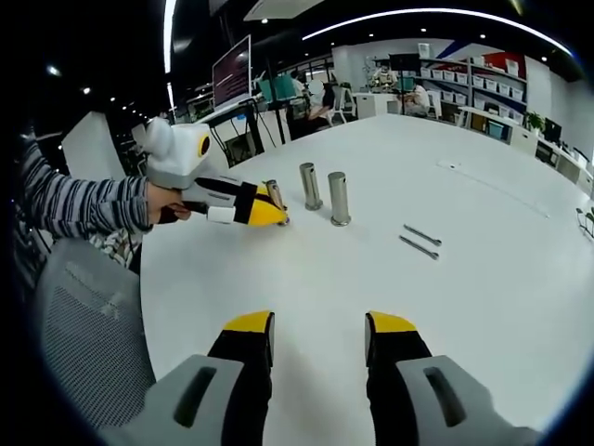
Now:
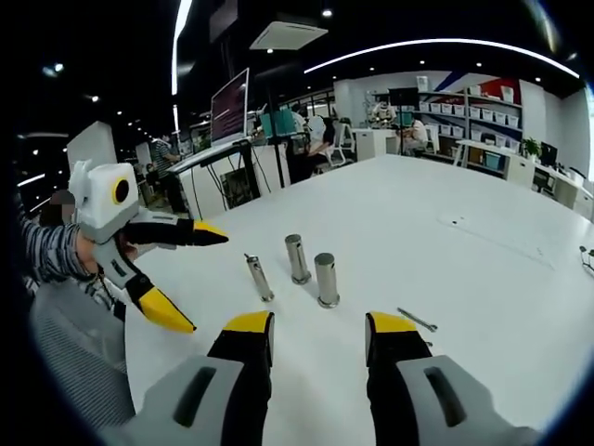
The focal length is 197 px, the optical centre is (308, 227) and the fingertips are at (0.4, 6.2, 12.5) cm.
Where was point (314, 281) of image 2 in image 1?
[327, 203]
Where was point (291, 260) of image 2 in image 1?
[305, 187]
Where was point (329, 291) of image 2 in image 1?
[341, 208]
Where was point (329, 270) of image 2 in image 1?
[341, 185]
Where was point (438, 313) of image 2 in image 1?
[441, 232]
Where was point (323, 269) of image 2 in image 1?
[335, 184]
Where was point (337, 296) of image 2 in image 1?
[348, 217]
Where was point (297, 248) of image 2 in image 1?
[310, 173]
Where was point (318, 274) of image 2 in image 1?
[332, 191]
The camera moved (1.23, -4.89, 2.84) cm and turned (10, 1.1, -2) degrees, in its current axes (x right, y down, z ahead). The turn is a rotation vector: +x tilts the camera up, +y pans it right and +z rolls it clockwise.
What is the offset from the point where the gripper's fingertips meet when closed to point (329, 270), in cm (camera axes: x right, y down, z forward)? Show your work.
Match in image 1: (341, 185)
Lens distortion: small
With the camera's turn undone = (341, 185) rotated by (-10, -1.1, 2) degrees = (337, 221)
Shift in y = 221 - 270 = -49 px
Pixels from centre = 221 - 227 = -6 px
Depth = (focal length · move down - pixels from centre · move ahead) / shift = (197 · (-4.89) - (-6) · 2.84) / (-49) = (-963.33 - (-17.04)) / (-49) = -946.29 / (-49) = 19.3 cm
Right of the camera ≈ 2.1 cm
Down from the camera ≈ 4.4 cm
From the fingertips = (right, down, depth) - fingertips = (2.1, 4.4, 19.3) - (0.4, 6.2, 12.5) = (1.7, -1.8, 6.8) cm
Is that point where the fingertips would close? no
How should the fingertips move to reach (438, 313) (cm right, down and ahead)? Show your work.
Match in image 1: (441, 232)
Lens distortion: too large to triangulate
Depth ≈ 16.7 cm
Right of the camera ≈ 14.4 cm
Down from the camera ≈ 9.6 cm
From the fingertips = (right, down, depth) - fingertips = (14.4, 9.6, 16.7) - (0.4, 6.2, 12.5) = (14.0, 3.4, 4.2) cm
Is that point where the fingertips would close? no
